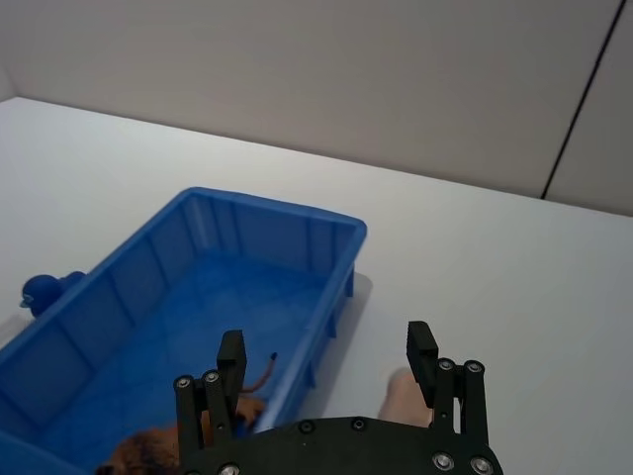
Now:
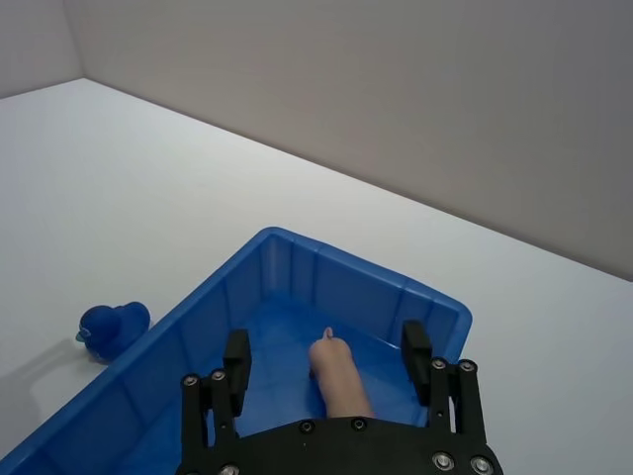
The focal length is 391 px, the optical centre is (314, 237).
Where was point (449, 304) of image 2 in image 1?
[348, 221]
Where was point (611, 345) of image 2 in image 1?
[508, 246]
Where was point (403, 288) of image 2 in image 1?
[308, 216]
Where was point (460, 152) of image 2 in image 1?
[366, 105]
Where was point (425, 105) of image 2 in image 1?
[327, 67]
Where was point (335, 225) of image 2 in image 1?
[265, 188]
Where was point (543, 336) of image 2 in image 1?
[450, 249]
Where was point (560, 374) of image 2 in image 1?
[463, 275]
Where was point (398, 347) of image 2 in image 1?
[320, 276]
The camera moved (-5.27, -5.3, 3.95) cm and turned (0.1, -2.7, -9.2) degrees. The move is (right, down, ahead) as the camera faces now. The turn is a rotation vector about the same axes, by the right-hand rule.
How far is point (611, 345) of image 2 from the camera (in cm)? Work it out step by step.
In image 1: (508, 246)
Lens distortion: small
Corrected for the turn = (508, 246) rotated by (-0.1, 2.7, 9.2) degrees = (527, 280)
Disparity in x = 527 - 611 = -84 px
Pixels from centre = 527 - 314 = 213 px
Depth = (focal length * move right - pixels from centre * move ahead) / disparity = (391 * (-5.27) - 213 * 3.95) / (-84) = (-2060.57 - 841.35) / (-84) = -2901.92 / (-84) = 34.5 cm
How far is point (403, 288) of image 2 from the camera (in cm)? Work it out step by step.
In image 1: (308, 216)
Lens distortion: small
Corrected for the turn = (308, 216) rotated by (-0.1, 2.7, 9.2) degrees = (330, 217)
Disparity in x = 330 - 403 = -73 px
Pixels from centre = 330 - 314 = 16 px
Depth = (focal length * move right - pixels from centre * move ahead) / disparity = (391 * (-5.27) - 16 * 3.95) / (-73) = (-2060.57 - 63.2) / (-73) = -2123.77 / (-73) = 29.1 cm
